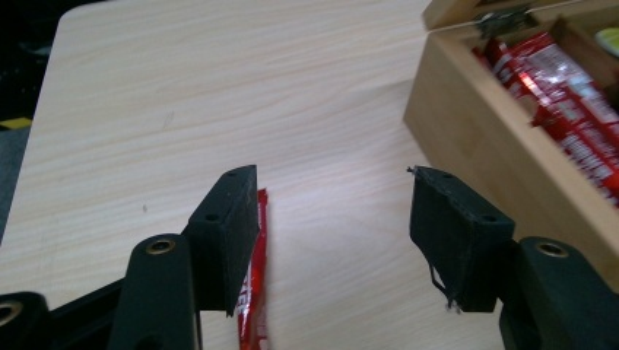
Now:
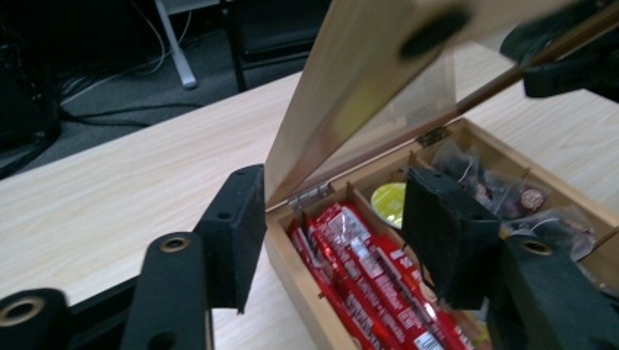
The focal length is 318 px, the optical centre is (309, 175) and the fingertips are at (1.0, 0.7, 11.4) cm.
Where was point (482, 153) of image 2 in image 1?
out of view
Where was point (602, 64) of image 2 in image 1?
out of view
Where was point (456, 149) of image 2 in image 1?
out of view
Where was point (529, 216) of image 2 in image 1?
out of view
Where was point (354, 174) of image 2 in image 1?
[569, 7]
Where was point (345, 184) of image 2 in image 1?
[555, 16]
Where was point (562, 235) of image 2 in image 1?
out of view
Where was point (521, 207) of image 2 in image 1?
out of view
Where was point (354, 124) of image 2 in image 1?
out of view
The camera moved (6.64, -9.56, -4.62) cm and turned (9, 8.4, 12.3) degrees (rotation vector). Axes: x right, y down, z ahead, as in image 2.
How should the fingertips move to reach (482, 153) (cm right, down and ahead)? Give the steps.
In image 1: out of view, so can't triangulate
Depth by eye ≈ 30.1 cm
Right of the camera = (x - centre x) * depth / focal length = (482 - 309) * 30.1 / 318 = 16.4 cm
Down from the camera = (y - centre y) * depth / focal length = (153 - 175) * 30.1 / 318 = -2.1 cm
Offset = (right, down, depth) - fingertips = (16.4, -2.1, 30.1) - (1.0, 0.7, 11.4) = (15.4, -2.8, 18.7) cm
Between the fingers? no
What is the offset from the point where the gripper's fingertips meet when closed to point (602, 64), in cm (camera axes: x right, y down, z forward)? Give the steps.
In image 1: out of view, so can't triangulate
Depth by eye ≈ 19.6 cm
Right of the camera ≈ 18.2 cm
Down from the camera ≈ -6.9 cm
Offset = (right, down, depth) - fingertips = (18.2, -6.9, 19.6) - (1.0, 0.7, 11.4) = (17.2, -7.6, 8.2) cm
Between the fingers? no
